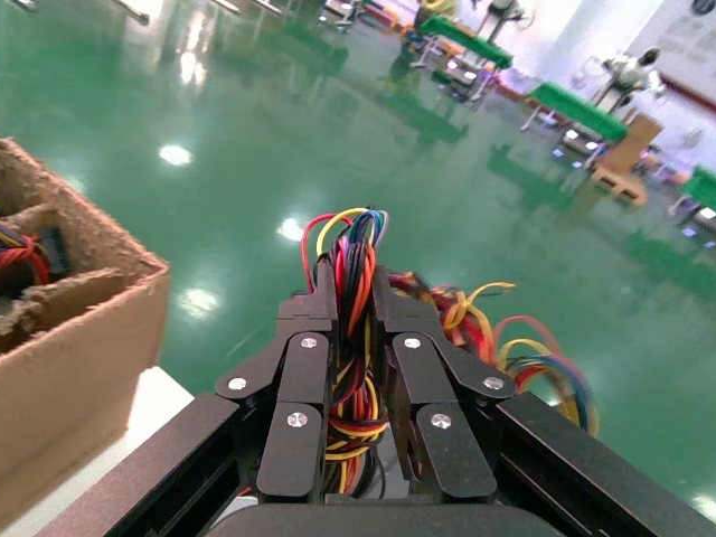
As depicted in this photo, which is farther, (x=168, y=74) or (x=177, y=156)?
(x=168, y=74)

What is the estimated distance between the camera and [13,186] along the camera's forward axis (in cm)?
49.2

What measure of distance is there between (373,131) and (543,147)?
2484 mm

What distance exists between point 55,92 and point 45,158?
0.626 m

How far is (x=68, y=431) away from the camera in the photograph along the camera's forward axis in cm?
44.8

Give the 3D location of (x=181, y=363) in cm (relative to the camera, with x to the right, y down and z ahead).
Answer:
(-53.9, 28.9, 144.8)

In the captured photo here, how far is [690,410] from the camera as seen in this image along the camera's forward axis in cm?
243.9

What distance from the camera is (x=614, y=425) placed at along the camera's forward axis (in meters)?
2.112

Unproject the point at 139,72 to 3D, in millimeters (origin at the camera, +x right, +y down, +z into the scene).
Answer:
(-1345, -1206, 2897)

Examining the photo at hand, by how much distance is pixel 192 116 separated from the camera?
2720 mm

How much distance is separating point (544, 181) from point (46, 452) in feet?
14.473

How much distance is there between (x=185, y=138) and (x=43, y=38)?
1.148 m

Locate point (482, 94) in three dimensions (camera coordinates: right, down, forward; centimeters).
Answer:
(146.3, -206.3, 593.0)

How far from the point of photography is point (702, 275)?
3983 mm

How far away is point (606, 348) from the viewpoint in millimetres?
2579

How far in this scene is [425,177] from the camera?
338.5 cm

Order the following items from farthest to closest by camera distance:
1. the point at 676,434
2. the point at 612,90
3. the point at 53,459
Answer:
the point at 612,90 > the point at 676,434 > the point at 53,459

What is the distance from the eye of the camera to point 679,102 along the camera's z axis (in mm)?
6258

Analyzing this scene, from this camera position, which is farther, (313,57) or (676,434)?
(313,57)

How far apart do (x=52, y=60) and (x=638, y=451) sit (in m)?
3.413

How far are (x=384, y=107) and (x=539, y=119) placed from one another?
2.793 m

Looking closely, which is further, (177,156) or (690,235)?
(690,235)

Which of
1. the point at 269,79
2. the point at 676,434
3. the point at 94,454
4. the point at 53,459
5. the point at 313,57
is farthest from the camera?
the point at 313,57
